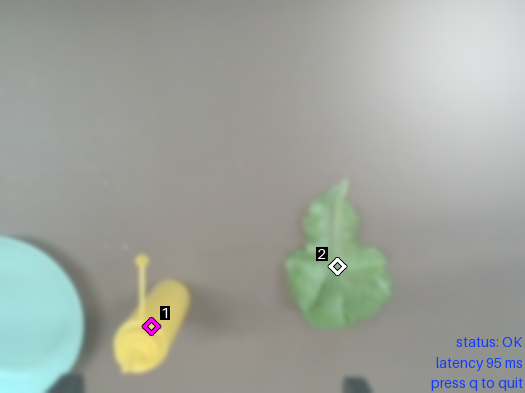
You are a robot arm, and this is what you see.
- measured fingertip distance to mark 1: 9.1 in
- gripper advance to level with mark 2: 13.1 in
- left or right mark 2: right
